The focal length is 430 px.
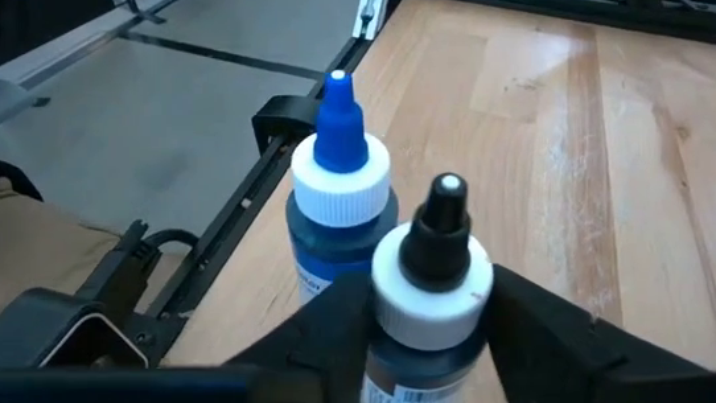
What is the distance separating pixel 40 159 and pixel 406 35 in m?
1.575

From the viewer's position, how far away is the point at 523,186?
244 mm

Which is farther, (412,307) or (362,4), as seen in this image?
(362,4)

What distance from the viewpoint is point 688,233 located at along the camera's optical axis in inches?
8.66

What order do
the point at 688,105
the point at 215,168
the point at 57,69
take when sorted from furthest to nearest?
1. the point at 57,69
2. the point at 215,168
3. the point at 688,105

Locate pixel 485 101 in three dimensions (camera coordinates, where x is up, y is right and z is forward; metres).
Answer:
(0.072, 0.092, 0.303)

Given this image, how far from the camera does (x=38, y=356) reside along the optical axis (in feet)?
0.407

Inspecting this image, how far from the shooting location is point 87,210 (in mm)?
1328

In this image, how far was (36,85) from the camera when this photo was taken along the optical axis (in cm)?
181.2

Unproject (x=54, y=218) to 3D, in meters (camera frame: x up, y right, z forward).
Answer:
(-0.019, -0.338, 0.497)

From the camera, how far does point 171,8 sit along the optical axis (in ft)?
7.600

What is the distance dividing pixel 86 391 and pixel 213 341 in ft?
0.514

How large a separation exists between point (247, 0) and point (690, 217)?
2539 mm

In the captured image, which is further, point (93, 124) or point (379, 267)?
point (93, 124)

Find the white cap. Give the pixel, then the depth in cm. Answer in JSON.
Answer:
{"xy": [428, 313], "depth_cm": 8.6}

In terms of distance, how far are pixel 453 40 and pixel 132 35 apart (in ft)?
7.193

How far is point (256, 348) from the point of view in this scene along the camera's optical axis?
2.55 inches

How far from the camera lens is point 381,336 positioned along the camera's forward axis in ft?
0.319
